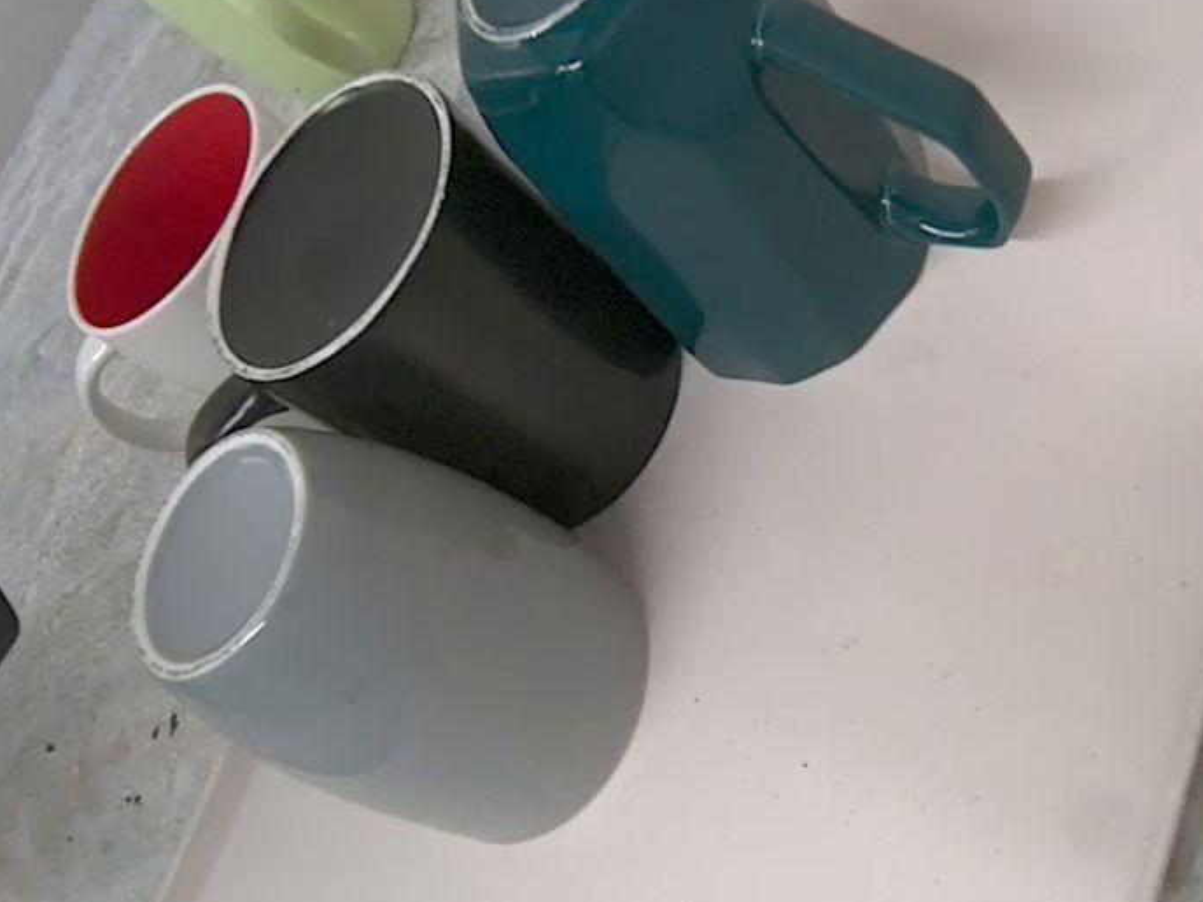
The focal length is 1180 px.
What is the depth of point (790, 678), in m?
0.292
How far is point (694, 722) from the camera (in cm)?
30.1
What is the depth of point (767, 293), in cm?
29.8
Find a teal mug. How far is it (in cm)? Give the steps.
Location: (690, 123)
Opposite edges: (578, 235), (826, 2)
Size in the image = √((826 − 578)² + (235 − 2)²) = 340 px
Actual size ≈ 7.6 cm
Depth = focal length × actual size / size in the image = 1180 × 7.6 / 340 = 26.4 cm
